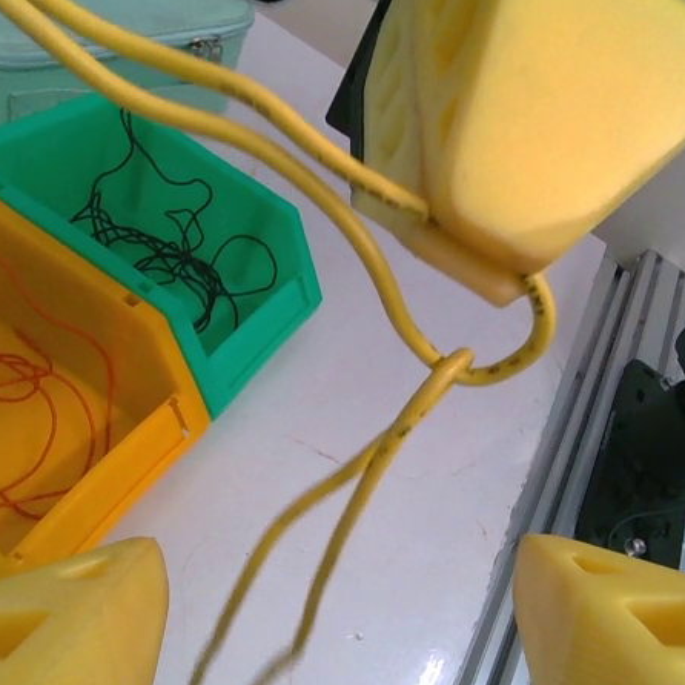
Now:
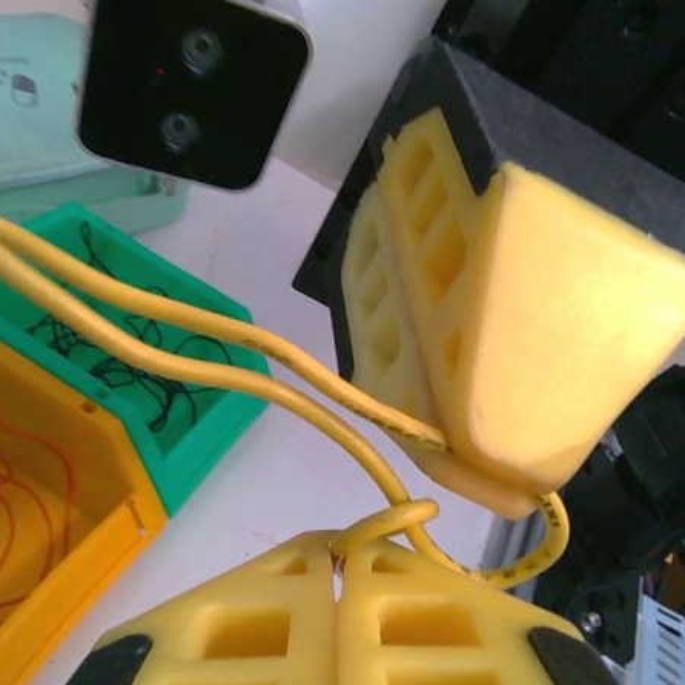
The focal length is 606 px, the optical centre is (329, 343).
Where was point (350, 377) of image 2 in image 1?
moved
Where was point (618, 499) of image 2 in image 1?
[675, 428]
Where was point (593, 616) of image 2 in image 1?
[638, 543]
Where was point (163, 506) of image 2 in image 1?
[206, 407]
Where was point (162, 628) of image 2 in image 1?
on the gripper
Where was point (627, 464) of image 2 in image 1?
out of view
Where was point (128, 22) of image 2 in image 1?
moved
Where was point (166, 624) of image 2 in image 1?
on the gripper
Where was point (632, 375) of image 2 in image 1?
moved
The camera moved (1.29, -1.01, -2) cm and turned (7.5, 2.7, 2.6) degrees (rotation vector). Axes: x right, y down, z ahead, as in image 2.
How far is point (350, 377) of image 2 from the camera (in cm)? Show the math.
In image 1: it moved, so can't triangulate
Depth by eye: about 10.0 cm
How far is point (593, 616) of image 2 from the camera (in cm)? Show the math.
In image 1: (638, 543)
Lens distortion: small
Without the rotation = (638, 543) rotated by (-7.5, -2.7, -2.6) degrees = (628, 615)
Shift in x = 628 - 593 = 35 px
Pixels from centre = 628 - 329 = 299 px
Depth = (focal length * move right - pixels from centre * move ahead) / shift = (606 * 1.29 - 299 * (-2)) / 35 = (781.74 - (-598)) / 35 = 1379.74 / 35 = 39.4 cm
